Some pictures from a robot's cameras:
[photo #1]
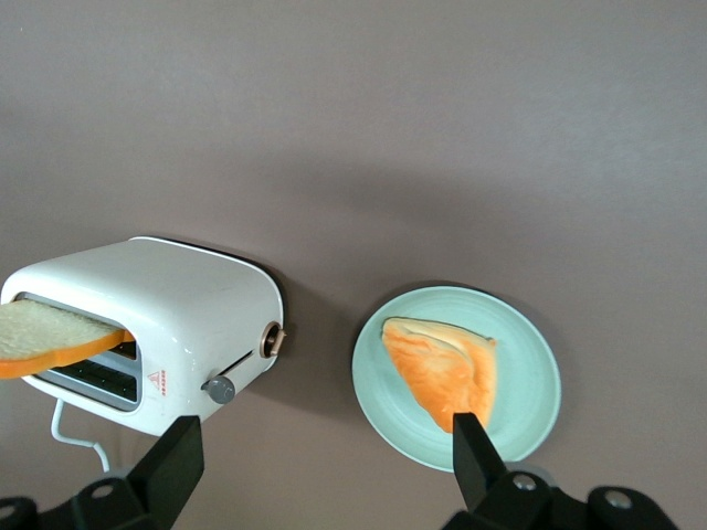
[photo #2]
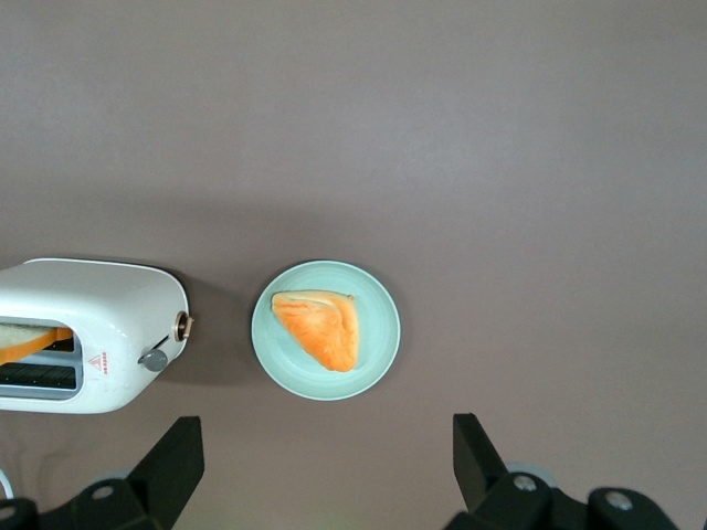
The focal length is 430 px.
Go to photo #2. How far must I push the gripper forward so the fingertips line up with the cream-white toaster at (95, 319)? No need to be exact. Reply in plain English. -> Approx. 264 millimetres.
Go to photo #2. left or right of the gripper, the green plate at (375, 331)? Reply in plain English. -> Right, judging by the image.
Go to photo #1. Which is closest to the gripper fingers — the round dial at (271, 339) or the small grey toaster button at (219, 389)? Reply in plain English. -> Go with the small grey toaster button.
